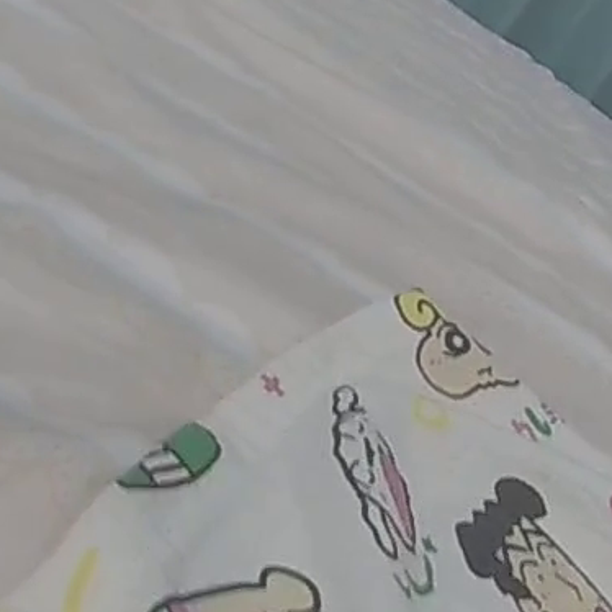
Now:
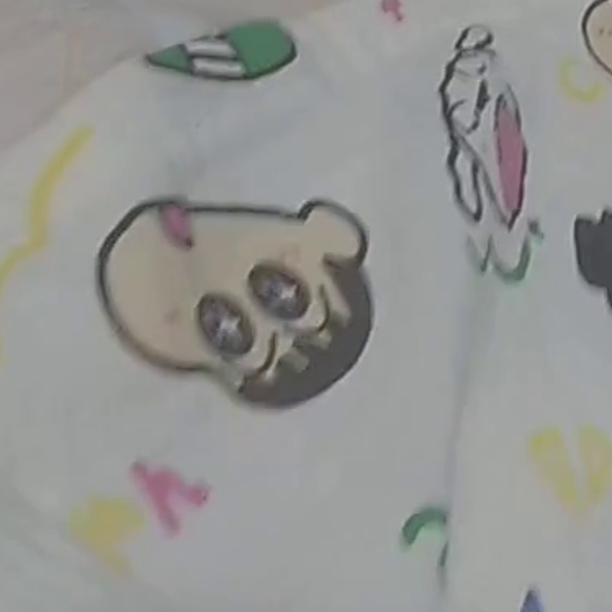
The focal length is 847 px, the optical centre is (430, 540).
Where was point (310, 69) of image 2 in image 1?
[232, 457]
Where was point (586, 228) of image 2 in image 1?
[465, 531]
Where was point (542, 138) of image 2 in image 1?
[413, 467]
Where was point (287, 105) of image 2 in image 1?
[226, 493]
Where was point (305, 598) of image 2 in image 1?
out of view
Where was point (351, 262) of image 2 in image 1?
out of view
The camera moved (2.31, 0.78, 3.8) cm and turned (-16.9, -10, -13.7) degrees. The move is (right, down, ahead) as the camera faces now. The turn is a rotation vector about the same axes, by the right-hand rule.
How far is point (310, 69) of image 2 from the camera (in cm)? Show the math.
Match in image 1: (232, 457)
Lens distortion: too large to triangulate
Depth by eye: about 15.2 cm
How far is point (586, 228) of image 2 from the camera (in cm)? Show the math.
Match in image 1: (465, 531)
Lens distortion: too large to triangulate
Depth by eye: about 18.6 cm
